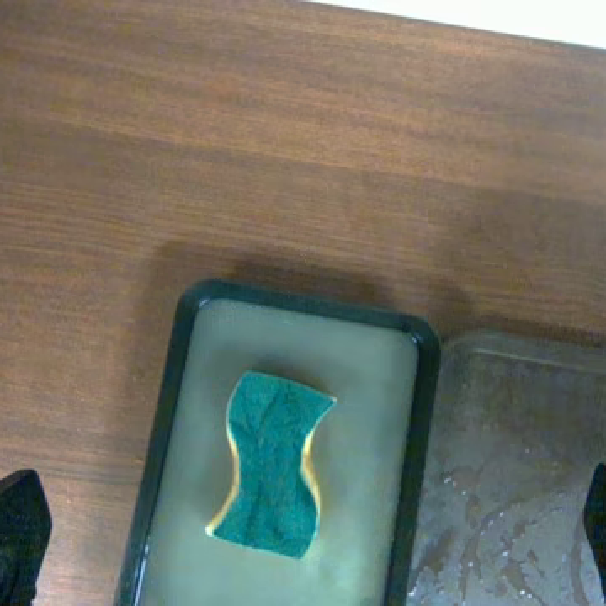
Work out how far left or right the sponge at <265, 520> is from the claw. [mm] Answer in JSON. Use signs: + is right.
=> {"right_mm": -38}
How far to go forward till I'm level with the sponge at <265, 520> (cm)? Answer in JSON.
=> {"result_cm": 20}
